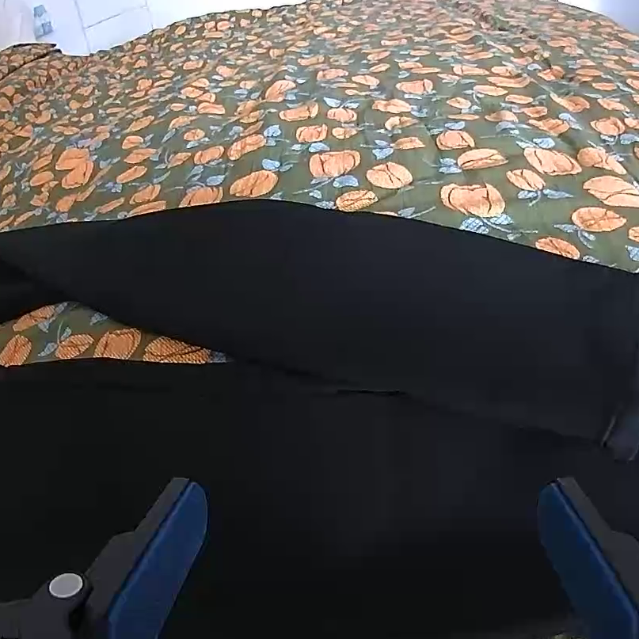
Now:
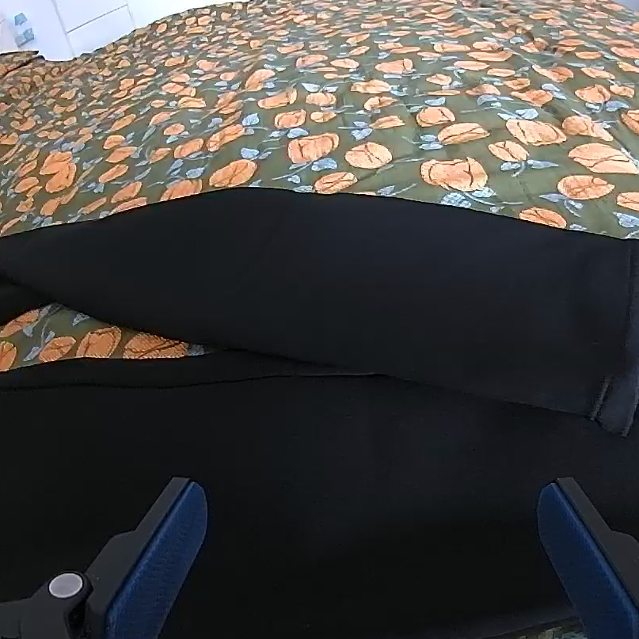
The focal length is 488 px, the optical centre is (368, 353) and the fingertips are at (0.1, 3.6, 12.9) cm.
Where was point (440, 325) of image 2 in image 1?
[459, 347]
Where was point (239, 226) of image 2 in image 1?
[261, 237]
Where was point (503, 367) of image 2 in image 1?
[518, 392]
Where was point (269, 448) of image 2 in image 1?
[290, 458]
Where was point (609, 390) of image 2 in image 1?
[618, 418]
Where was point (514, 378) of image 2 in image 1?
[528, 402]
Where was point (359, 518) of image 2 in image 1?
[379, 528]
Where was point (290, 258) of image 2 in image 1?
[313, 273]
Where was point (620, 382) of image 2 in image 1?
[628, 411]
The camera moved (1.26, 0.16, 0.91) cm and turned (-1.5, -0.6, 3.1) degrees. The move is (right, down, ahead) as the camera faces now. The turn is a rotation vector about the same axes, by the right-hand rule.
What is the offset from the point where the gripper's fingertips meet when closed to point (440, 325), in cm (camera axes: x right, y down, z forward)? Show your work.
In image 1: (459, 347)
Lens distortion: small
Corrected for the turn = (459, 347) rotated by (1.5, 0.6, -3.1) degrees = (464, 329)
Disparity in x = 464 - 440 = 24 px
Pixels from centre = 464 - 368 = 96 px
Depth = (focal length * move right - pixels from centre * move ahead) / disparity = (488 * 1.26 - 96 * 0.91) / 24 = (614.88 - 87.36) / 24 = 527.52 / 24 = 22.0 cm
Right of the camera = (x - centre x) * depth / focal length = (440 - 368) * 22.0 / 488 = 3.2 cm
Down from the camera = (y - centre y) * depth / focal length = (325 - 353) * 22.0 / 488 = -1.3 cm
Offset = (right, down, depth) - fingertips = (3.2, -1.3, 22.0) - (0.1, 3.6, 12.9) = (3.1, -4.9, 9.1) cm
Between the fingers? no
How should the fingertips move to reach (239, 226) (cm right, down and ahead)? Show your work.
In image 1: (261, 237)
Lens distortion: too large to triangulate
Depth ~ 30.0 cm
Right of the camera ~ -8.3 cm
Down from the camera ~ -8.2 cm
Offset = (right, down, depth) - fingertips = (-8.3, -8.2, 30.0) - (0.1, 3.6, 12.9) = (-8.4, -11.8, 17.1) cm
Between the fingers? no
